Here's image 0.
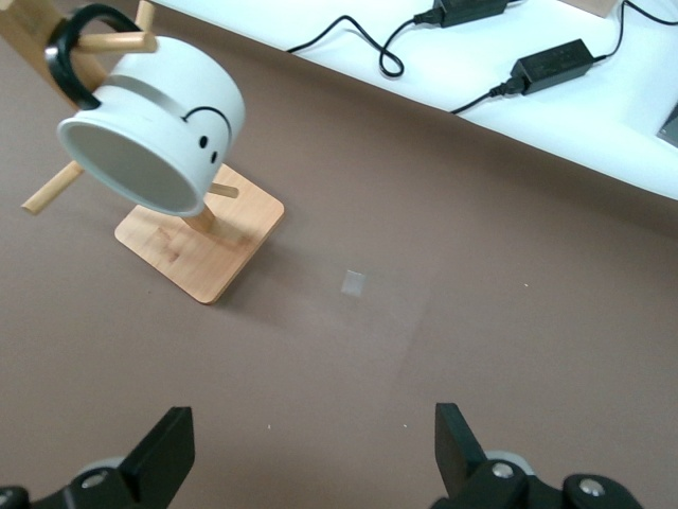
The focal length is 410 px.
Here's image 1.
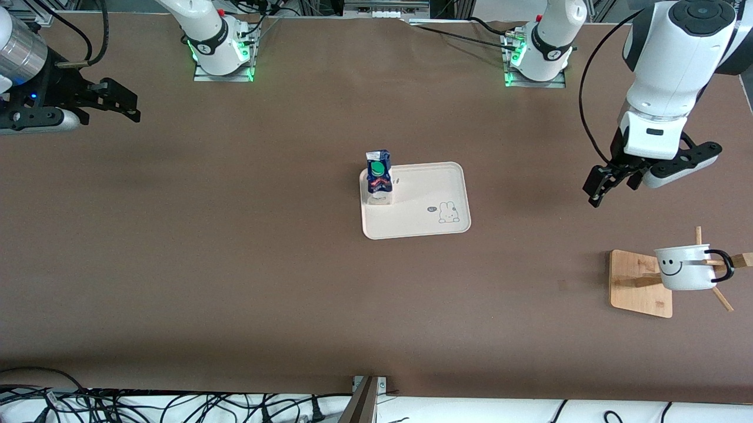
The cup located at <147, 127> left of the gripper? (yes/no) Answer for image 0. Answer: yes
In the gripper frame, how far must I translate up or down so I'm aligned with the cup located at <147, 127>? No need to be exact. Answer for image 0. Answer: Around 131 millimetres up, I think.
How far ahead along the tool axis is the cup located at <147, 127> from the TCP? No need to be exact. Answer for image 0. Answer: Around 83 millimetres forward.
